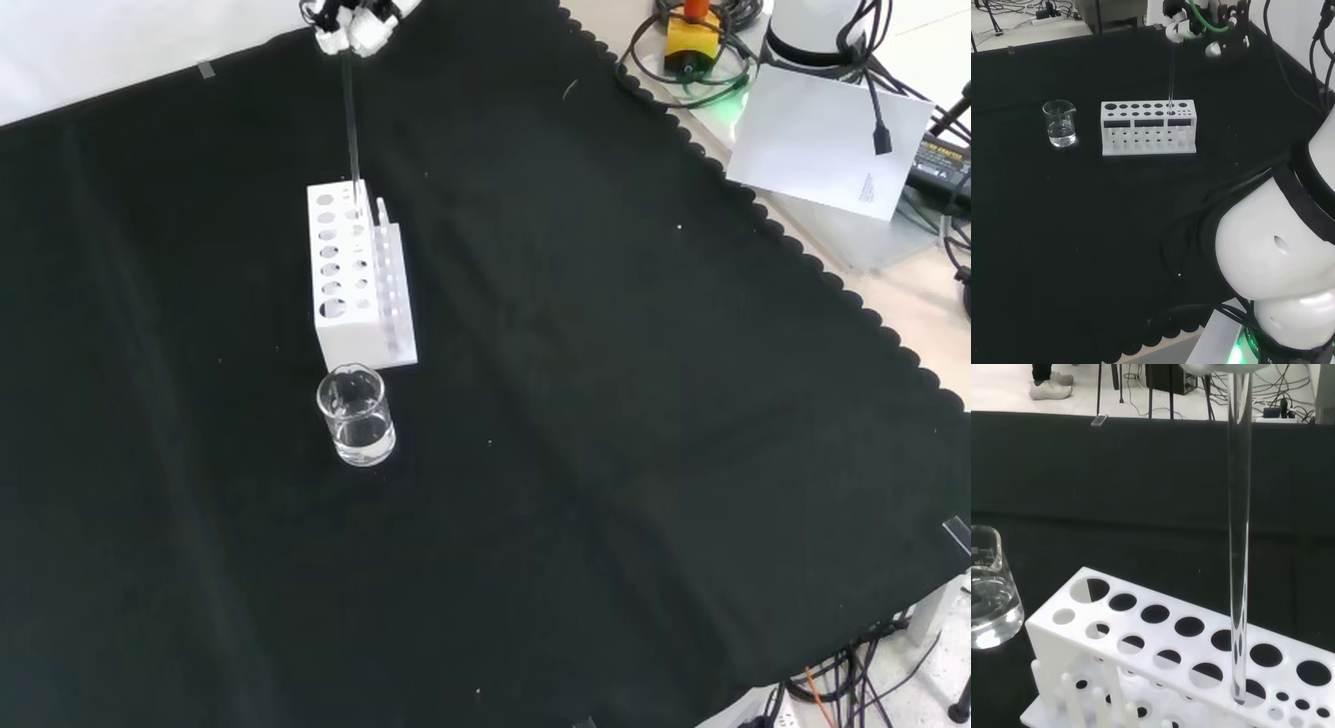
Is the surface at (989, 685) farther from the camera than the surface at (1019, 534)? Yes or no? No.
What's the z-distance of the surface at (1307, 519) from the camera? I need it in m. 0.576 meters.
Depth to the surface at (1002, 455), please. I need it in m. 0.768 meters.
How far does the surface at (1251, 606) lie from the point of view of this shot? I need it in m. 0.463 meters.
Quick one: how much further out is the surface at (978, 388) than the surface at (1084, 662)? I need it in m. 2.897 meters.
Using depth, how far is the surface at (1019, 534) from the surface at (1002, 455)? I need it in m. 0.236 meters.
